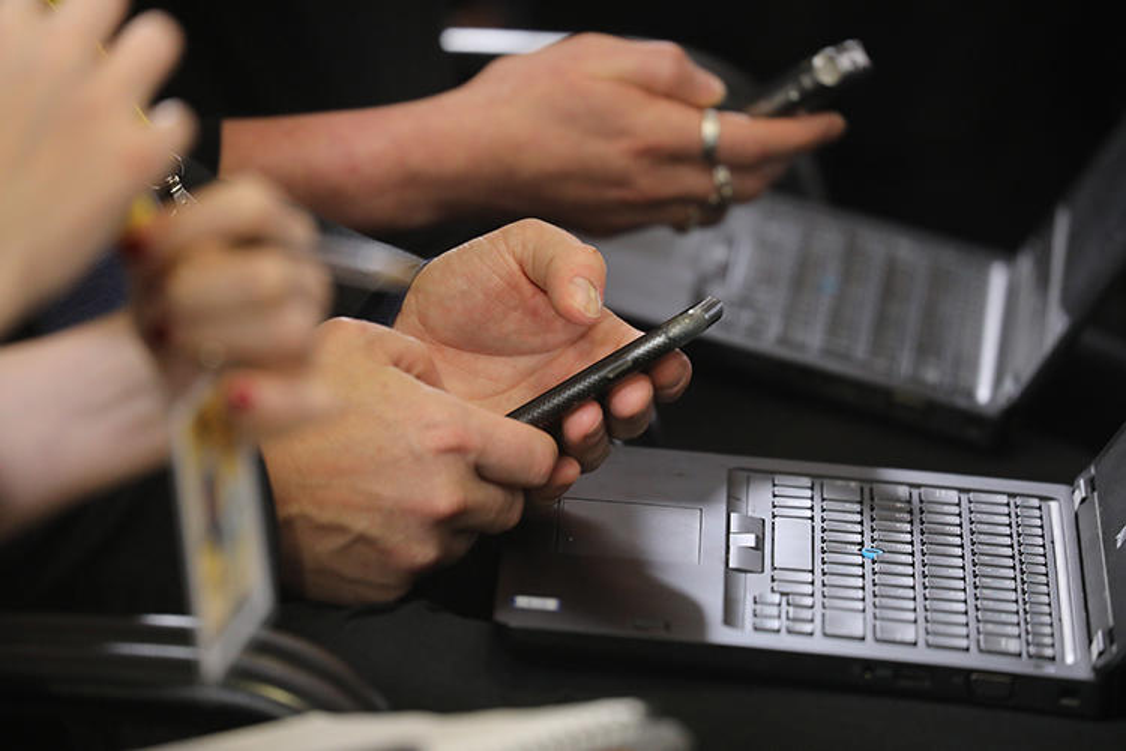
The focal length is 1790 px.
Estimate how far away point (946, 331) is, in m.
0.96
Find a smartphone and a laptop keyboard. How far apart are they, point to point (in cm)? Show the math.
Smartphone: at (619, 365), depth ≈ 68.6 cm
Laptop keyboard: at (897, 564), depth ≈ 68.2 cm
Gap in the image plane ≈ 13.0 cm
Depth gap = 68.6 − 68.2 = 0.4 cm
Total distance = √(gap in the image plane² + depth gap²) = √(13.0² + 0.4²) = 13.0 cm
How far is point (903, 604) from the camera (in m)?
0.67
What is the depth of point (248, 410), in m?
0.51
